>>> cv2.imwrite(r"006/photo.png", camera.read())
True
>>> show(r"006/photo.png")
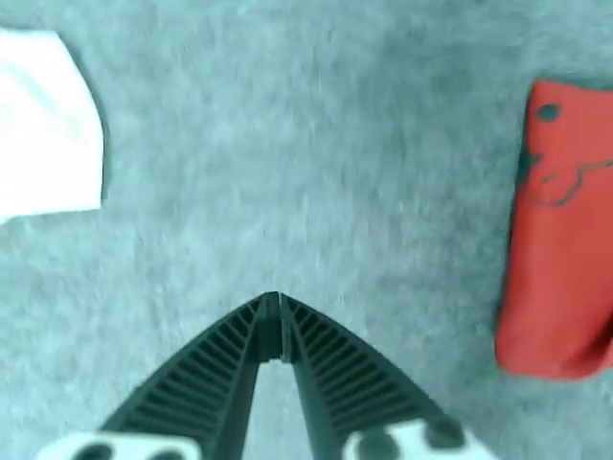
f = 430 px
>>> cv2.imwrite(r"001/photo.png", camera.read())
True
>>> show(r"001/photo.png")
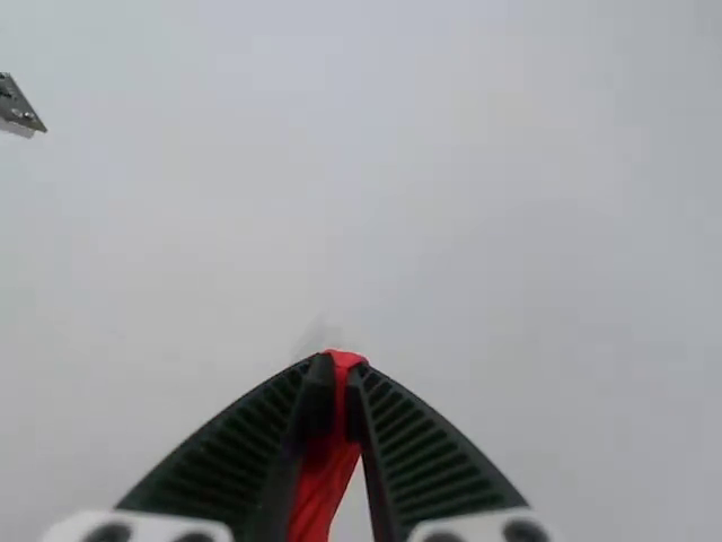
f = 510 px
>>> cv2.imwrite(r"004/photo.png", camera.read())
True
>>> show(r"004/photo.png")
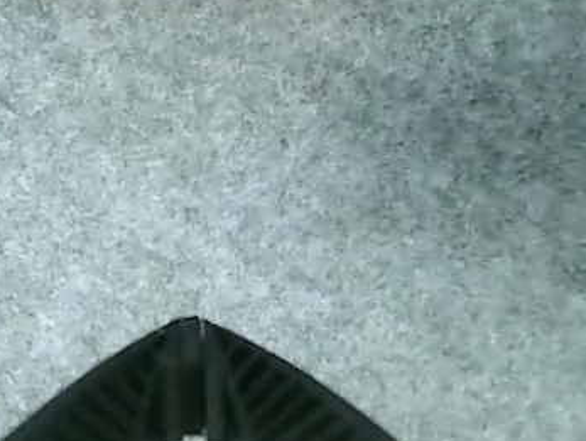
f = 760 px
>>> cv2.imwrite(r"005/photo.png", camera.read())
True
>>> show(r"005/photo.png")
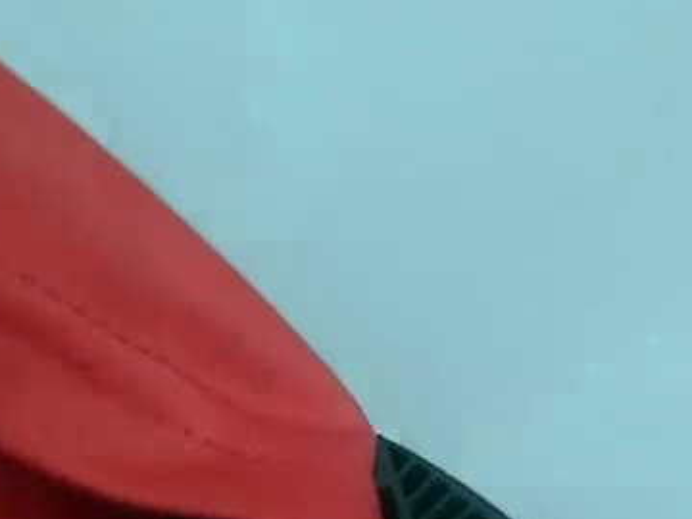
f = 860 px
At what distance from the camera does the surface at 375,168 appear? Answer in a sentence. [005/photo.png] The range from the camera to the surface at 375,168 is 56.0 centimeters.
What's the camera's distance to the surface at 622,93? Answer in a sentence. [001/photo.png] The distance from the camera to the surface at 622,93 is 50.1 centimeters.
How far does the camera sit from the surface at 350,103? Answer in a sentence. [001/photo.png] The surface at 350,103 appears at a camera distance of 46.9 centimeters.
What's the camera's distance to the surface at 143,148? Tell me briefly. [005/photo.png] The surface at 143,148 sits 56.1 centimeters from the camera.
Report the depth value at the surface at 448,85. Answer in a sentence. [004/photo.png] The distance from the camera to the surface at 448,85 comes out to 18.8 centimeters.
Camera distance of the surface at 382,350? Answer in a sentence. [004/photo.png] The estimated depth of the surface at 382,350 from the camera is 20.4 centimeters.
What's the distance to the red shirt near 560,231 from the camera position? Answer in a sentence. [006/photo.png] The estimated depth of the red shirt near 560,231 from the camera is 22.4 centimeters.
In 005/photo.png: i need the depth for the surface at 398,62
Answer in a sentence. The picture puts the surface at 398,62 at a depth of 51.1 centimeters.
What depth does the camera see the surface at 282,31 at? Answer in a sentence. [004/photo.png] From the look of it, the surface at 282,31 is 18.8 centimeters from the camera.
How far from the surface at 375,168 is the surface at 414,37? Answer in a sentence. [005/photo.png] Measured in 3D, the distance from the surface at 414,37 to the surface at 375,168 is 9.3 centimeters.
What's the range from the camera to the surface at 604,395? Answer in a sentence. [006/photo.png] The z-distance from the camera to the surface at 604,395 is 25.1 centimeters.
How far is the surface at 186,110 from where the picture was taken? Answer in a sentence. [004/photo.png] From the look of it, the surface at 186,110 is 19.3 centimeters from the camera.
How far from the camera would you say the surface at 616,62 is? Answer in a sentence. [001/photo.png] The estimated depth of the surface at 616,62 from the camera is 50.1 centimeters.
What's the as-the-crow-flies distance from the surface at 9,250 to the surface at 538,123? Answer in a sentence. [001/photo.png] Going straight from the surface at 9,250 to the surface at 538,123 covers 48.1 centimeters.
